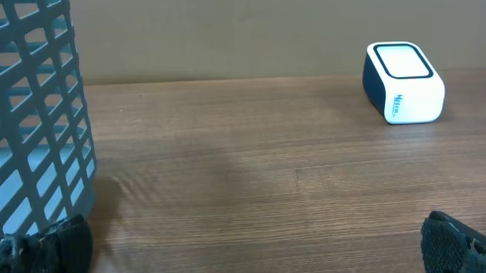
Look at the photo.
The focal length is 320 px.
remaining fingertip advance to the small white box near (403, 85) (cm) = 35.3
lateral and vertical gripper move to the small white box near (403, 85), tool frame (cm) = 20.1 right, 8.5 down
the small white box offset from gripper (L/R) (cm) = 20.1 right
